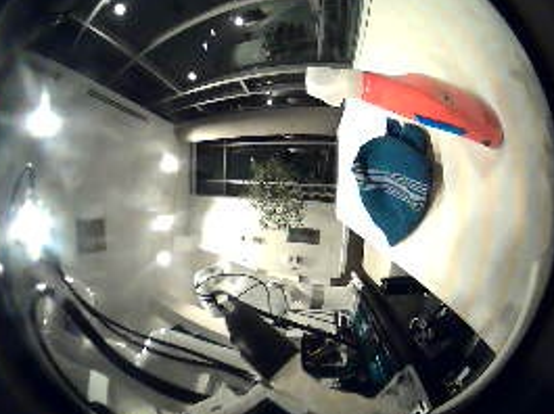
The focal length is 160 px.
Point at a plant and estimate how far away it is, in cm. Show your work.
Position in the image: (274, 191)
Opposite edges: (250, 199), (301, 190)
Size in pixels = sqrt((301 - 250)^2 + (199 - 190)^2) = 52 px
Physical size ≈ 90.0 cm
Depth = focal length * physical size / size in pixels = 160 * 90.0 / 52 = 276.9 cm
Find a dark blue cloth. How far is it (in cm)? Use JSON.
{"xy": [394, 164], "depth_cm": 28.0}
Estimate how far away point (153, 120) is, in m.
2.84
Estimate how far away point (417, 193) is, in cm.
22.8
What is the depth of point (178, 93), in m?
2.52
